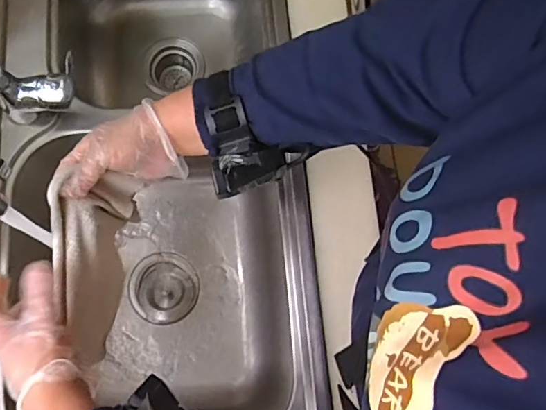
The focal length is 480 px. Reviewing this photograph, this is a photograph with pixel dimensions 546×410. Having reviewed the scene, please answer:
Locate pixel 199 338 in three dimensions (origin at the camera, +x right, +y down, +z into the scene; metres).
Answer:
(-0.117, 0.205, 0.746)

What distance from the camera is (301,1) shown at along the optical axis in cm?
98.4

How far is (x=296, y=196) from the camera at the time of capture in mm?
590

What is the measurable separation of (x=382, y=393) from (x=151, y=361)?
499mm

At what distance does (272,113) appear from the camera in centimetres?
41.5

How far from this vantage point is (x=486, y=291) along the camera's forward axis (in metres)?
0.279

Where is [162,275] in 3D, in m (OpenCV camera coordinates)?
(-0.179, 0.112, 0.761)

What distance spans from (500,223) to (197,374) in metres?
0.570

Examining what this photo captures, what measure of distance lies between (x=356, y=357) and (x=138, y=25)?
624 millimetres

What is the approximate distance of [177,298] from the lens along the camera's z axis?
0.756 meters

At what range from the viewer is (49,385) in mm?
366

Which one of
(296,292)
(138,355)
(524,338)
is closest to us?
(524,338)

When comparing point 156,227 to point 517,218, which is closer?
point 517,218

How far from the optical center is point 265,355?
688 millimetres

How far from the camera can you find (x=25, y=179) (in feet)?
1.928

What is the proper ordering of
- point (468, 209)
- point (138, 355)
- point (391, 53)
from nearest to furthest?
point (468, 209), point (391, 53), point (138, 355)

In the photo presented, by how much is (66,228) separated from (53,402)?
156 mm

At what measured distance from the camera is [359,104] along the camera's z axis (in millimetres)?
399

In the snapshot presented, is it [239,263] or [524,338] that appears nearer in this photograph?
[524,338]

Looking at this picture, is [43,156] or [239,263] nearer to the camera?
[43,156]

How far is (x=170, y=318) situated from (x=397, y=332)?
491 mm

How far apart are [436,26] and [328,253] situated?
0.318 metres

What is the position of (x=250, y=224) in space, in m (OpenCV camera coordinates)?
(-0.038, 0.029, 0.747)
